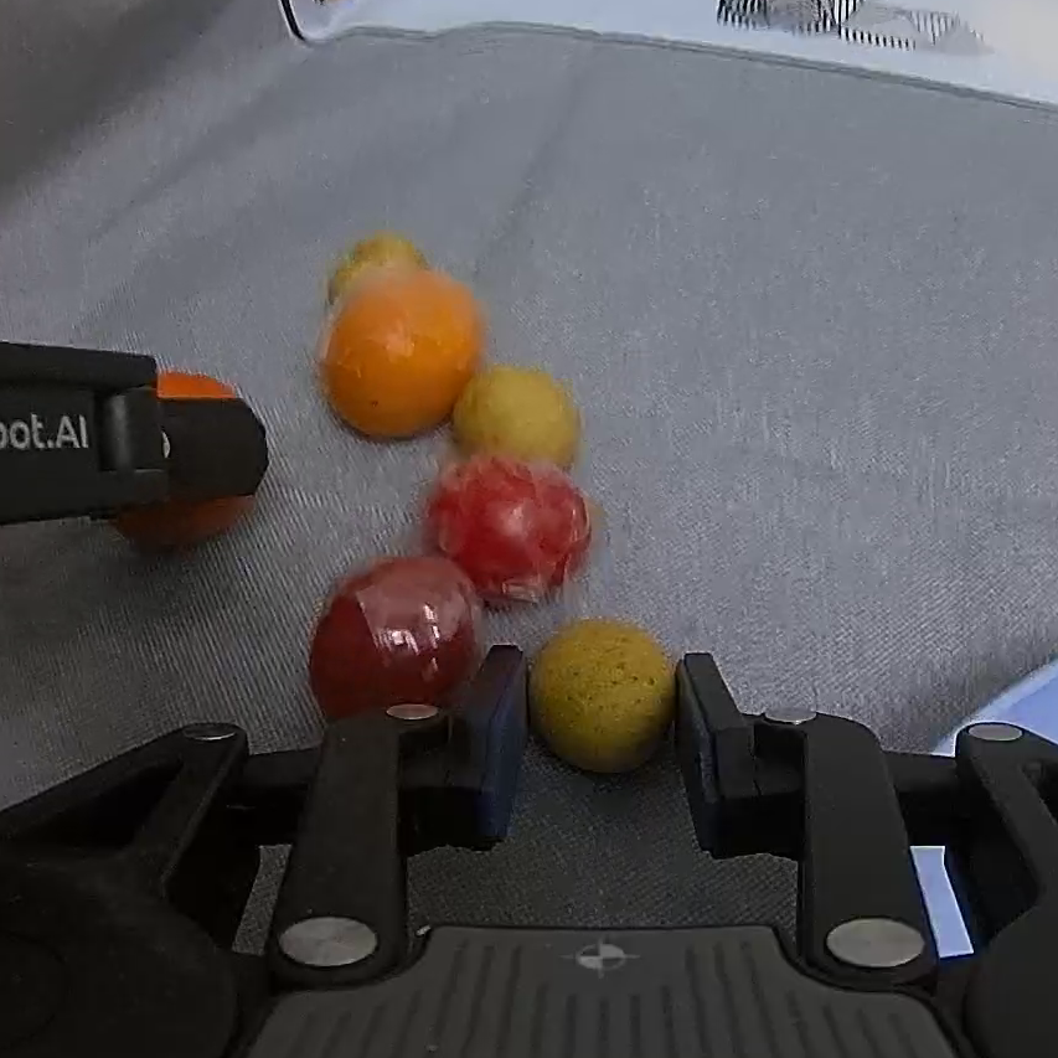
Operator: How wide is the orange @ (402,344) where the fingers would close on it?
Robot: 3.5 cm
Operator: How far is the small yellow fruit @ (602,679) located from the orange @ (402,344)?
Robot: 9.7 cm
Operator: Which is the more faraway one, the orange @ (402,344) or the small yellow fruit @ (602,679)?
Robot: the orange
